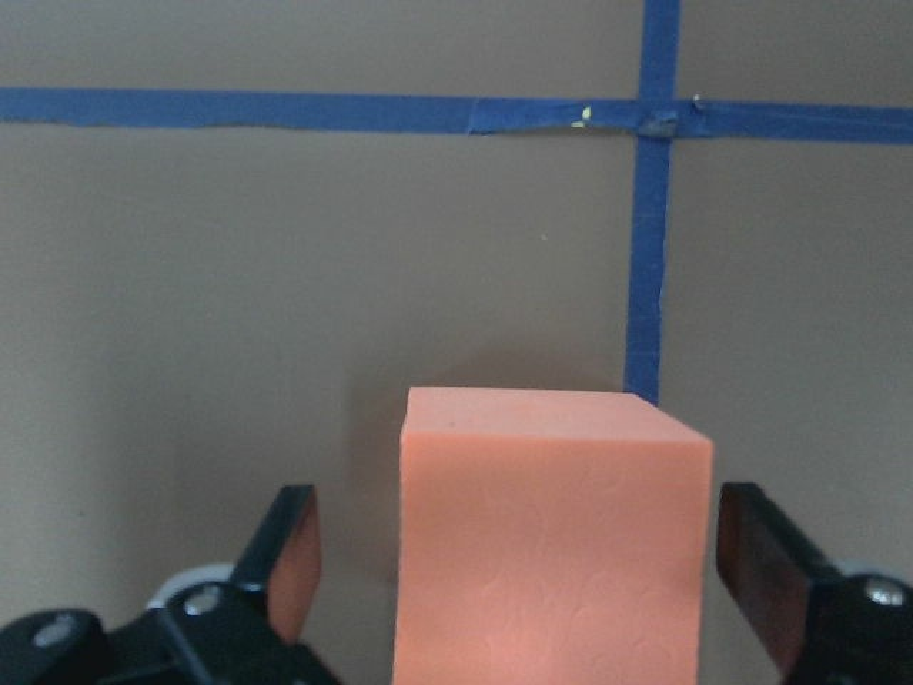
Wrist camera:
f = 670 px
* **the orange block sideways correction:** 0.006 m right
